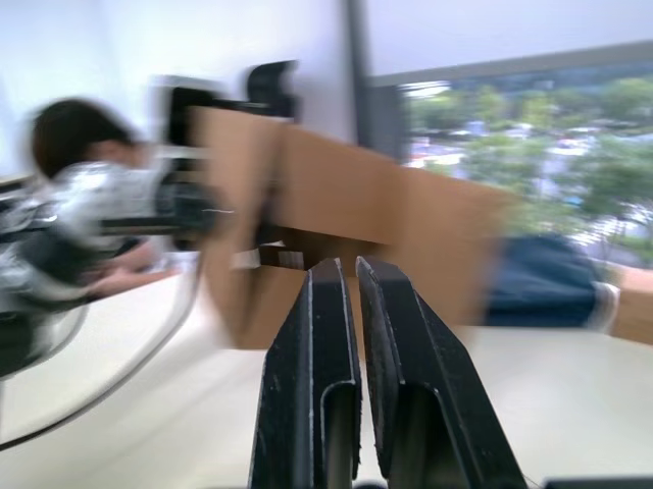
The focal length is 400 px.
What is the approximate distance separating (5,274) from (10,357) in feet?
0.21

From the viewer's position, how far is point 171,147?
0.857 ft

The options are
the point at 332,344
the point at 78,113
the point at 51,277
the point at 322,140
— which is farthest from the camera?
the point at 78,113

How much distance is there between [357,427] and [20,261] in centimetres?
31.8

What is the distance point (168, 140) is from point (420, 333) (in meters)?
0.24

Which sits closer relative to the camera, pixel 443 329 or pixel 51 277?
pixel 443 329

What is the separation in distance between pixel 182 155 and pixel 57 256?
12.6 centimetres

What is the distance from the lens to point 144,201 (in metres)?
0.25

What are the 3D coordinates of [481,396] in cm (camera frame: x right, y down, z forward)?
(2.4, 2.4, 6.2)

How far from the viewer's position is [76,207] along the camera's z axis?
275 millimetres

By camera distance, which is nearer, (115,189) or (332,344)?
(332,344)

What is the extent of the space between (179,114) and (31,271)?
16.1 cm

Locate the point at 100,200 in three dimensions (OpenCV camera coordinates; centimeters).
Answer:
(-15.5, -2.8, 26.9)

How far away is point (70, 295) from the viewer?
30.6cm

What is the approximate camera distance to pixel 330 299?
74 mm

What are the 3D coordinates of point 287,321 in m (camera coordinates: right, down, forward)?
(-0.008, 0.015, 0.073)

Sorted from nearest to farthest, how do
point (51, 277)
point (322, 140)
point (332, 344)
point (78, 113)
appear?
point (332, 344) < point (322, 140) < point (51, 277) < point (78, 113)

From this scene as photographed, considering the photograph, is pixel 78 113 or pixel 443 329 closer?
pixel 443 329

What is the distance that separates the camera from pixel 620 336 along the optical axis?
475 mm

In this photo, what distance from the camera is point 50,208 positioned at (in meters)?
0.29

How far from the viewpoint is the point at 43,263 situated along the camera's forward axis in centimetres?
28.6

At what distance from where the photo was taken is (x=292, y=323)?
72mm

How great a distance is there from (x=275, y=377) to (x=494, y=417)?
34 millimetres
